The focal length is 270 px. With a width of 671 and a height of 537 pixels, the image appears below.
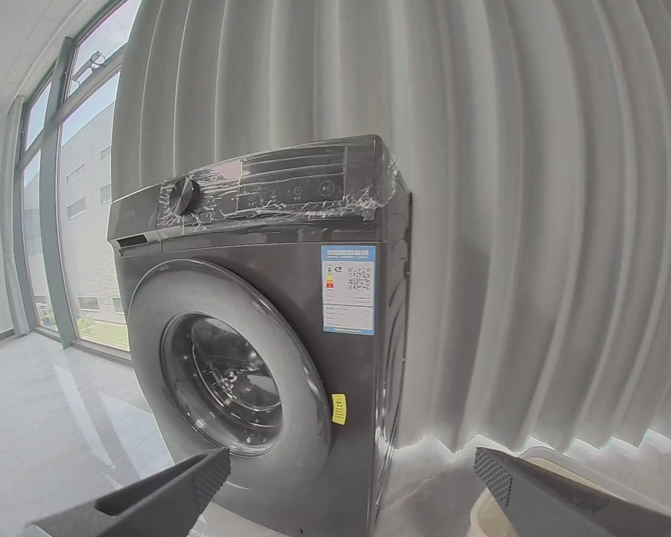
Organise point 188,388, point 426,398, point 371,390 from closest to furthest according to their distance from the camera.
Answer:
point 371,390 < point 188,388 < point 426,398

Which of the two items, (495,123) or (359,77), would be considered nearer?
(495,123)

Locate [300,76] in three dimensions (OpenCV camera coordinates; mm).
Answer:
(-116, -615, 765)

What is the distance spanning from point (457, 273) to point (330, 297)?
0.514m

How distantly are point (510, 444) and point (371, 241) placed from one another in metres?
0.923

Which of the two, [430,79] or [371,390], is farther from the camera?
[430,79]

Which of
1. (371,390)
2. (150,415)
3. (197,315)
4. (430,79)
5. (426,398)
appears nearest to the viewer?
(371,390)

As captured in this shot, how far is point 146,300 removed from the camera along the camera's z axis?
0.442 metres

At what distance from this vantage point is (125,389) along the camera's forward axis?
115.8cm

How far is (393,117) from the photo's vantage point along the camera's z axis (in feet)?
2.340

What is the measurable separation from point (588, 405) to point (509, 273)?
0.524m

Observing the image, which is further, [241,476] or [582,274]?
[582,274]

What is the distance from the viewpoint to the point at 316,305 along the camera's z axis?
1.106ft

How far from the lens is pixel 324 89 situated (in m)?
0.756

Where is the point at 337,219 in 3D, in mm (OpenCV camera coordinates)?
(2, -57, 312)

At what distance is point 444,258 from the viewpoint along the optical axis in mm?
704

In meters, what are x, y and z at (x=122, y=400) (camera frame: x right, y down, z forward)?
(-1.138, 0.631, 1.057)

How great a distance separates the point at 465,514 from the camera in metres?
0.476

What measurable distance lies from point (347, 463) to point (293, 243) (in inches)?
13.94

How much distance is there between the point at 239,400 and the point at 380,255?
1.560 feet

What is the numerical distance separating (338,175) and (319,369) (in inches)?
9.99

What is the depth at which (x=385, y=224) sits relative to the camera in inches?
12.20

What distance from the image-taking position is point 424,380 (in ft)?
2.445
